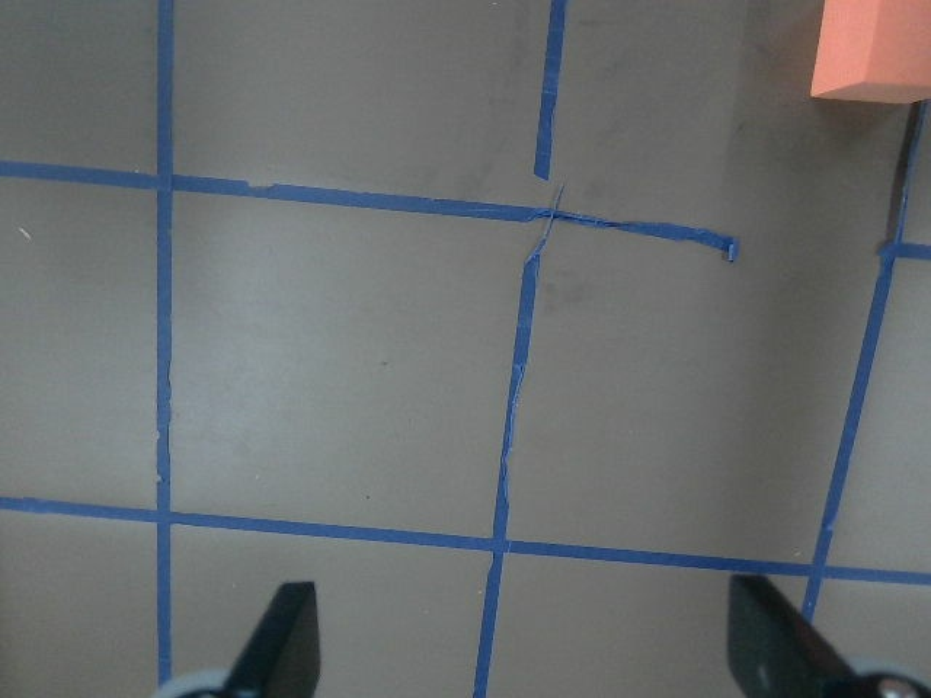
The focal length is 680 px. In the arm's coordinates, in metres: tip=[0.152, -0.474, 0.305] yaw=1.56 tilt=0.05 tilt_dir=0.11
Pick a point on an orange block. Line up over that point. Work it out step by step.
Orange block: pixel (873, 51)
Where the gripper would land: (486, 367)
Error right in the picture ≈ 0.217 m
Error up in the picture ≈ 0.184 m
Picture right, in the arm's axes = (cos(yaw), sin(yaw)) = (cos(1.56), sin(1.56)) = (0.011, 1.000)
Picture up, in the arm's axes = (-sin(yaw), cos(yaw)) = (-1.000, 0.011)
Move = error right · picture right + error up · picture up = 0.217 · (0.011, 1.000) + 0.184 · (-1.000, 0.011) = (-0.182, 0.219) m
New position = tip + move = (0.152, -0.474) + (-0.182, 0.219) = (-0.030, -0.255) m
Length of the move = √((-0.182)² + 0.219²) = 0.285 m
Lined up already (within 0.02 m)? 0.285 ≥ 0.02, so no
